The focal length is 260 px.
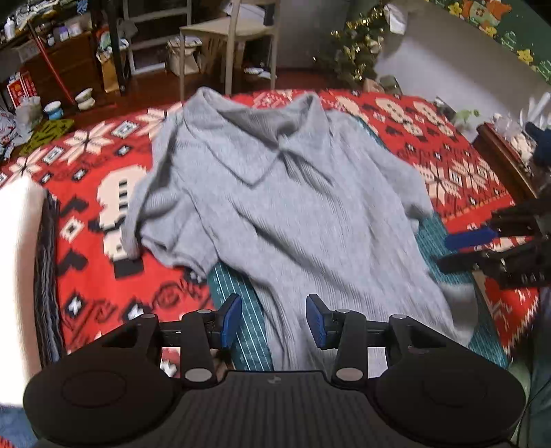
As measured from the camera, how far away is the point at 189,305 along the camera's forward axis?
0.656 ft

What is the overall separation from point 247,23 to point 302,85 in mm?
597

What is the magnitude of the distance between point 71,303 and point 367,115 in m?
0.503

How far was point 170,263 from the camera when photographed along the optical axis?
0.212 meters

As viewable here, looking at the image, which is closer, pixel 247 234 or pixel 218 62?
pixel 247 234

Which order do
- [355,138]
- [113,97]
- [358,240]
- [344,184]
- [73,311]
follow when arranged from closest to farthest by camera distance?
[73,311] < [358,240] < [344,184] < [355,138] < [113,97]

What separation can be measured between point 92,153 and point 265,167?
243 millimetres

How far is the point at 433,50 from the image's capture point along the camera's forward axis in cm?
87.2

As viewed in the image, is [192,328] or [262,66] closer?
[192,328]

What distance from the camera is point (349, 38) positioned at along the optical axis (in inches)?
45.23

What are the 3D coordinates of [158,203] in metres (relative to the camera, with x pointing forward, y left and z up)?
(0.214, 0.106, 0.033)

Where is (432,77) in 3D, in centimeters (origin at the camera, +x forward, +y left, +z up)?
(97.4, -84.3, 87.3)

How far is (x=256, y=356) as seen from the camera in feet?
0.611

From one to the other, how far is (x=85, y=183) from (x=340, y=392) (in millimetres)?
329

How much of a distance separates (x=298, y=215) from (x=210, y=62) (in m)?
1.553

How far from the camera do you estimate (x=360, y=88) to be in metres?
1.292

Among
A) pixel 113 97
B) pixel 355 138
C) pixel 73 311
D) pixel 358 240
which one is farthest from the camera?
pixel 113 97

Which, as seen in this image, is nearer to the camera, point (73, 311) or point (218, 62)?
point (73, 311)

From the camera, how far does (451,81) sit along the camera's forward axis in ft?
2.870

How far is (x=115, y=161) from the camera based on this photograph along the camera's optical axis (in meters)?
0.267

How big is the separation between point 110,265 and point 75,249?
0.052 metres

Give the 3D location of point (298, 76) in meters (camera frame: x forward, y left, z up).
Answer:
(1.461, -0.156, 1.093)

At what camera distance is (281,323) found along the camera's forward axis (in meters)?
0.200
